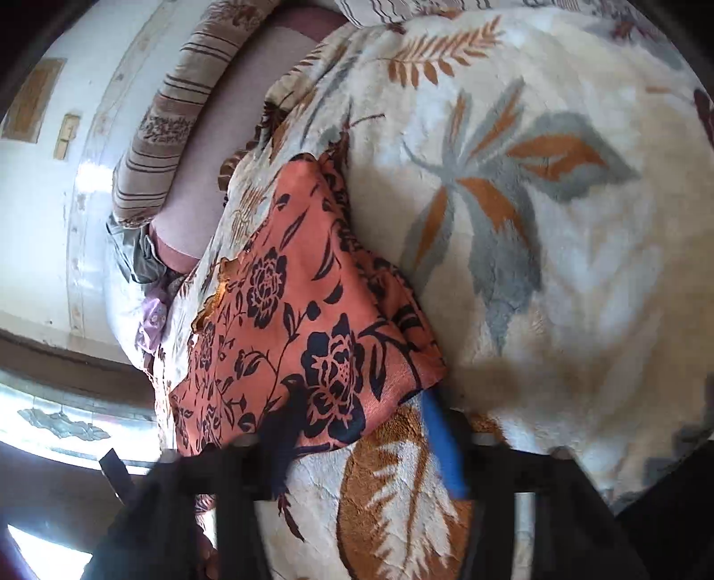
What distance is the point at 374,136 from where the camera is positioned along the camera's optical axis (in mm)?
202

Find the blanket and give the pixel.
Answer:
(557, 267)

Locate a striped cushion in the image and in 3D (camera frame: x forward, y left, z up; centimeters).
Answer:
(178,116), at (35.4, 37.7, 40.5)

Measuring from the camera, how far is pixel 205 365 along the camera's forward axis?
32.3 centimetres

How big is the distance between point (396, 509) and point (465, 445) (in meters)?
0.078

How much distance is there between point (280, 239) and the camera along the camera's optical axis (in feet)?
0.733

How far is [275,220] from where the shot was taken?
24.7cm

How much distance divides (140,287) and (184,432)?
0.532m

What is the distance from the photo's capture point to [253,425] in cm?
17.6

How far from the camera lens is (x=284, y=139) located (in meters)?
0.391

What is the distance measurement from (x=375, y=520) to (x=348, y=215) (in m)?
0.206

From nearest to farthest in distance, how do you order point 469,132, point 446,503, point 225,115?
point 446,503
point 469,132
point 225,115

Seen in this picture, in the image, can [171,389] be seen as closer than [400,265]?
No

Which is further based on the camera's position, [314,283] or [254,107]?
[254,107]

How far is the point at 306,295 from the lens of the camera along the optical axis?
17.3 centimetres

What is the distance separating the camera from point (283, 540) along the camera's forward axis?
17.0 centimetres

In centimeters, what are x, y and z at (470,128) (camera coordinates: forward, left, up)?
(13.2, -6.7, 11.5)

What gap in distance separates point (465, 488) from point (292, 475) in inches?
6.10

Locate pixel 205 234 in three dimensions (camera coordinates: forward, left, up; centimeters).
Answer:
(60.7, 40.5, 20.6)
